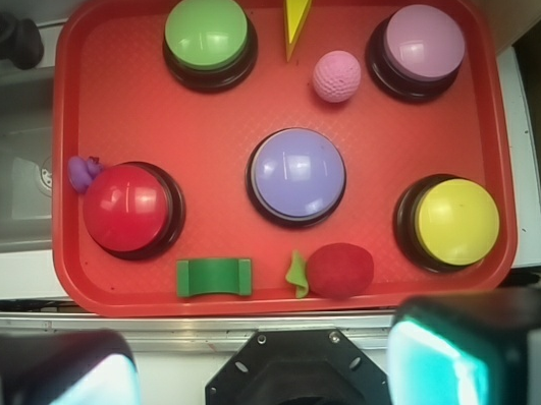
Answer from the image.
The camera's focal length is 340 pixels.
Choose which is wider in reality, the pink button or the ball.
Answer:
The pink button
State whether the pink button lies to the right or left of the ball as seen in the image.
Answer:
Right
